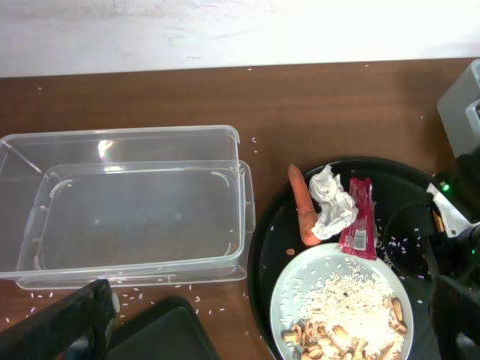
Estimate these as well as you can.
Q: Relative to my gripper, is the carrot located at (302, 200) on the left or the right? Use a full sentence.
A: To grasp the carrot located at (302, 200), the jaws have to slide right.
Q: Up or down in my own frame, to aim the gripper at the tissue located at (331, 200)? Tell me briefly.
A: The gripper should go down.
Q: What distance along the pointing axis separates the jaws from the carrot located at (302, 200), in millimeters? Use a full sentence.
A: The remaining forward travel before the fingers are even with the carrot located at (302, 200) is 347 mm.
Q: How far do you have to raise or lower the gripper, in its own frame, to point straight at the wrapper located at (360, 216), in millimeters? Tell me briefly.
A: Shift 186 mm down.
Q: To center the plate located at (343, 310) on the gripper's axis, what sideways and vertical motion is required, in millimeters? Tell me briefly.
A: Move 91 mm right and 273 mm down.
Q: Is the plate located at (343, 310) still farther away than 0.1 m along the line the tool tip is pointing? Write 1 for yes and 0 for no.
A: 1
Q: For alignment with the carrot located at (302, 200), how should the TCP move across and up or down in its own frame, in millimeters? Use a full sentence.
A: It's 40 mm right and 164 mm down in the gripper's frame.
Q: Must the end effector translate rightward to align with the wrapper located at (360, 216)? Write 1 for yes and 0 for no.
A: 1
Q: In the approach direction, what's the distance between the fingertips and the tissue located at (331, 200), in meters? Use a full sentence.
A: Moving straight along its axis, the tool tip reaches the level of the tissue located at (331, 200) after 0.357 m.
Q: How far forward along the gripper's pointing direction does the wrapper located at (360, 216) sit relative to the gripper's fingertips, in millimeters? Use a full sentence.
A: The approach depth from the fingertips to the wrapper located at (360, 216) is about 338 mm.
